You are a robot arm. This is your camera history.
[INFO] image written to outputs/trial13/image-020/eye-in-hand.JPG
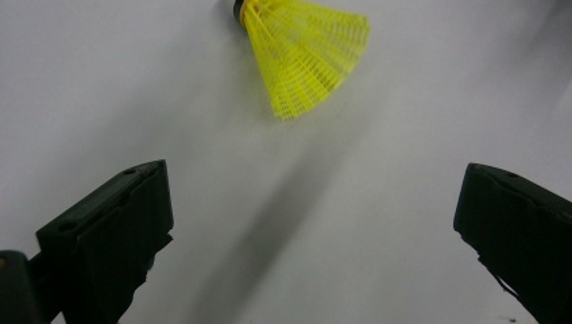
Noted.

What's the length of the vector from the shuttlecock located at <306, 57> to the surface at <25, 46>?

approx. 6.2 in

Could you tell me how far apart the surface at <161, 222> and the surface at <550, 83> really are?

approx. 10.3 in

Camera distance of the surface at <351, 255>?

approx. 7.0 in

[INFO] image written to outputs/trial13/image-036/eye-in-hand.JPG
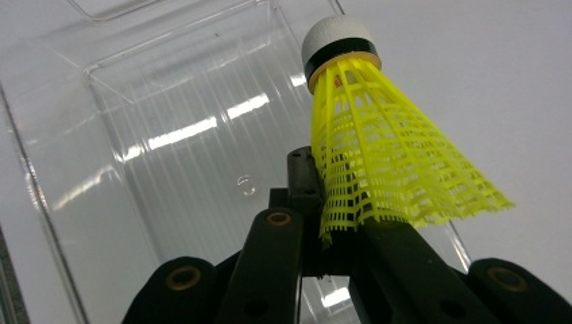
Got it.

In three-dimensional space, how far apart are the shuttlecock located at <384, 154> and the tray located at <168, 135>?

approx. 6.4 in

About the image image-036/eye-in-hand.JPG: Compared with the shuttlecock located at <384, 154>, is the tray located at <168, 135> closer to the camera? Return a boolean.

false

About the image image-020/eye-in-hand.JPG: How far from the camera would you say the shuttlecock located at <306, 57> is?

approx. 6.9 in

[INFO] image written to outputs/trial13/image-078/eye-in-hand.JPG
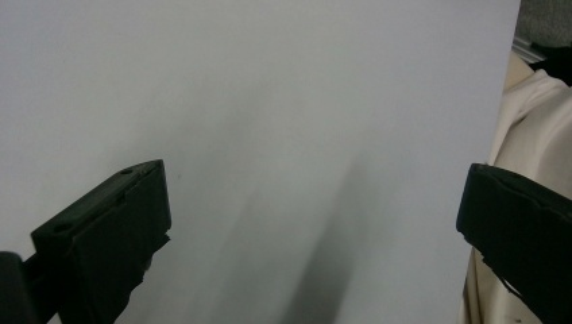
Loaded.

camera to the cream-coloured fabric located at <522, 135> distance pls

approx. 8.4 in

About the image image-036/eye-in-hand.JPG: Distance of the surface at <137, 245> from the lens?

approx. 7.7 in

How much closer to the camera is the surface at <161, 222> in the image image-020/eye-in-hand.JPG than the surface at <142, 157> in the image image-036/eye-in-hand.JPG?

4.6 in

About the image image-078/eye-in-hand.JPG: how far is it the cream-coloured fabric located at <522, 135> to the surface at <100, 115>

approx. 10.8 in

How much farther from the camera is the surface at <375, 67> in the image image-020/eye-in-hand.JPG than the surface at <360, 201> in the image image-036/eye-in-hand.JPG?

4.3 in

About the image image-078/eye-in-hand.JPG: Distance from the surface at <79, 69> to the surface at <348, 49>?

approx. 6.0 in

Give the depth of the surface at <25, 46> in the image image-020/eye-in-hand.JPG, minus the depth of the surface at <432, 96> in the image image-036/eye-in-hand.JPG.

-1.9 in

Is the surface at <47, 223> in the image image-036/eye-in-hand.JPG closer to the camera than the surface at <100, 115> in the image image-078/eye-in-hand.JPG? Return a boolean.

false

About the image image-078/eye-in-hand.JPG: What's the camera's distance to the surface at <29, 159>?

approx. 5.3 in

